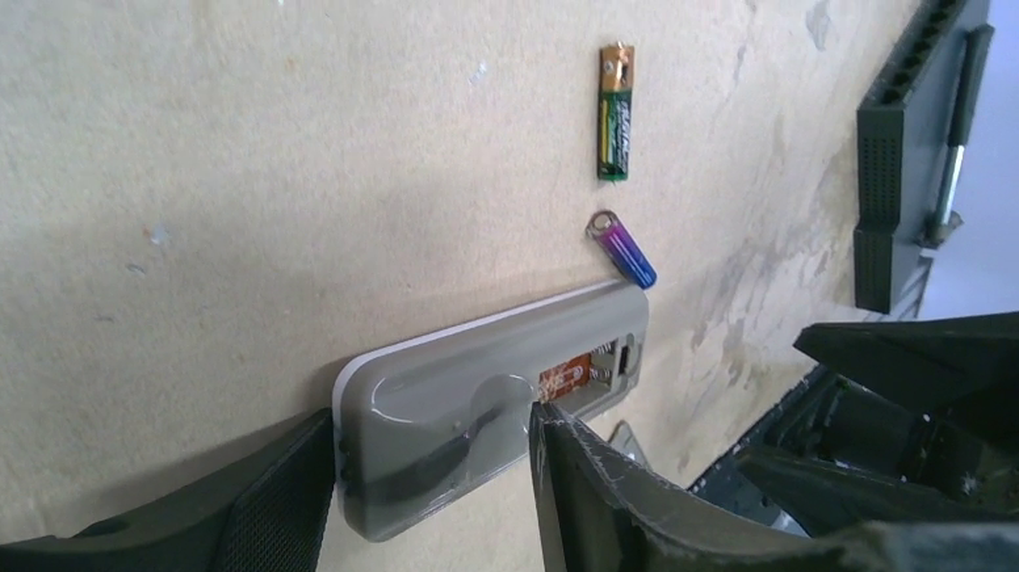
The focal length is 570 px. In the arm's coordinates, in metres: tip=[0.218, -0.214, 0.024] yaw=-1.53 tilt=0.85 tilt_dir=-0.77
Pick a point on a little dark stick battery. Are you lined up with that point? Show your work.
Little dark stick battery: pixel (619, 55)
Where the gripper would land, going straight down: (440, 412)
Error right in the picture ≈ 0.079 m
Error up in the picture ≈ 0.095 m
Picture right, in the arm's axes = (cos(yaw), sin(yaw)) = (cos(-1.53), sin(-1.53)) = (0.041, -0.999)
Picture up, in the arm's axes = (-sin(yaw), cos(yaw)) = (0.999, 0.041)
Move = error right * picture right + error up * picture up = 0.079 * (0.041, -0.999) + 0.095 * (0.999, 0.041) = (0.098, -0.075) m
Target = tip + move = (0.218, -0.214) + (0.098, -0.075) = (0.316, -0.289) m
Length of the move = sqrt(0.098^2 + (-0.075)^2) = 0.123 m
Lined up (within 0.02 m)? 0.123 >= 0.02, so no
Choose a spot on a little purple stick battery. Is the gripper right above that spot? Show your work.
Little purple stick battery: pixel (607, 230)
Where the gripper would land, going straight down: (440, 412)
Error right in the picture ≈ 0.083 m
Error up in the picture ≈ 0.040 m
Picture right, in the arm's axes = (cos(yaw), sin(yaw)) = (cos(-1.53), sin(-1.53)) = (0.041, -0.999)
Picture up, in the arm's axes = (-sin(yaw), cos(yaw)) = (0.999, 0.041)
Move = error right * picture right + error up * picture up = 0.083 * (0.041, -0.999) + 0.040 * (0.999, 0.041) = (0.043, -0.081) m
Target = tip + move = (0.218, -0.214) + (0.043, -0.081) = (0.261, -0.295) m
Length of the move = sqrt(0.043^2 + (-0.081)^2) = 0.092 m
Lined up (within 0.02 m)? 0.092 >= 0.02, so no
